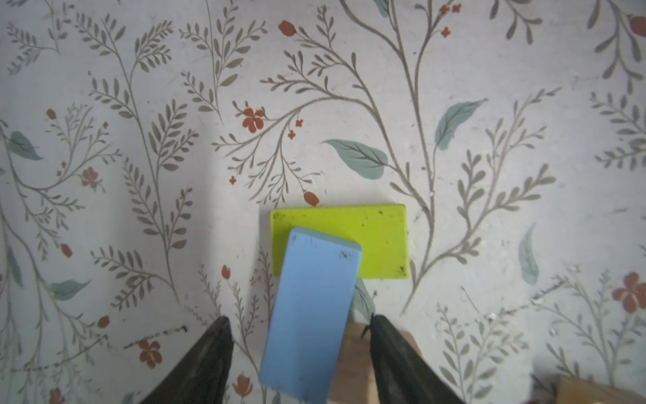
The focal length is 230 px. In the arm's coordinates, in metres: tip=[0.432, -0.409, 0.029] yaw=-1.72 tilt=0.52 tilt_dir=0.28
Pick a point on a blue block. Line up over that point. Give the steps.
Blue block: pixel (321, 261)
Spot straight below the gripper: (302, 330)
Gap right in the image ~ 0.008 m
Gap up in the image ~ 0.028 m
Image right, in the arm's axes = (cos(yaw), sin(yaw)) = (cos(-1.72), sin(-1.72)) = (-0.149, -0.989)
Image up, in the arm's axes = (-sin(yaw), cos(yaw)) = (0.989, -0.149)
Move = gap right * image right + gap up * image up = 0.008 * (-0.149, -0.989) + 0.028 * (0.989, -0.149) = (0.027, -0.012) m
Target = tip + move = (0.432, -0.409) + (0.027, -0.012) = (0.459, -0.421) m
Length of the move = sqrt(0.027**2 + (-0.012)**2) = 0.030 m
Lined up before the move (within 0.02 m)? 0.030 >= 0.02, so no
